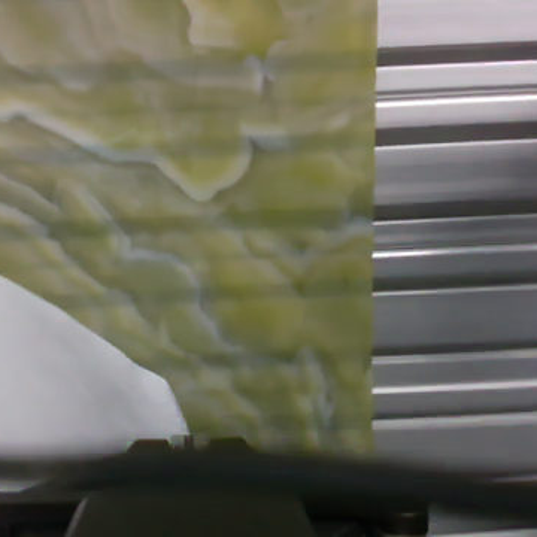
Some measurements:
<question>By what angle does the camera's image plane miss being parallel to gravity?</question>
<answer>75 degrees</answer>
